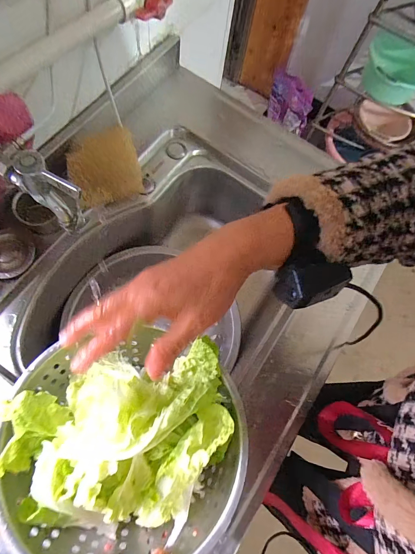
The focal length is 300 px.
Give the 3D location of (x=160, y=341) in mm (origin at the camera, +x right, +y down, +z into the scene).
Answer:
(-39, 55, 235)

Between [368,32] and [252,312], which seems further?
[368,32]

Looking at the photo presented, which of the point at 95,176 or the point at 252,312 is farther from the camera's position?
the point at 252,312

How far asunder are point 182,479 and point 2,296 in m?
0.382

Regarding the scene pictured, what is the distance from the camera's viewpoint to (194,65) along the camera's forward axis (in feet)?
5.045

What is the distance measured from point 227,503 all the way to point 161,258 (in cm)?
46.4

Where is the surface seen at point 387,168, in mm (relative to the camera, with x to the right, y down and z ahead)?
(153, -89, 277)

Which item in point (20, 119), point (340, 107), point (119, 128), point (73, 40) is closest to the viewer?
point (20, 119)

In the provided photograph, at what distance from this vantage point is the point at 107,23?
1.547 ft

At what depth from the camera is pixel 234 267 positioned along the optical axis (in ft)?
0.781

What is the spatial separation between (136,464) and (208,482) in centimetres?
10.1

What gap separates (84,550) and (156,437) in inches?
5.97

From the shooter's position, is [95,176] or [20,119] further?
[95,176]

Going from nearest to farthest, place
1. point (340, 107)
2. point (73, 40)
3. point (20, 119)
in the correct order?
point (20, 119) → point (73, 40) → point (340, 107)

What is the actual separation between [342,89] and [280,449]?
1.429 meters

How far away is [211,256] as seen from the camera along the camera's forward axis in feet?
0.774

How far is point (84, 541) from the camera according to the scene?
0.289 metres

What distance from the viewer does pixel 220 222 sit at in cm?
74.7

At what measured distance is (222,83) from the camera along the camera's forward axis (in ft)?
5.802

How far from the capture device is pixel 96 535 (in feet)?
0.981

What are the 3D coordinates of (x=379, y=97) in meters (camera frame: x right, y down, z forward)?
(0.634, -0.649, 1.233)

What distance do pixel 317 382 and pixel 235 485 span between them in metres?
0.224

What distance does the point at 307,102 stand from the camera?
1403 mm
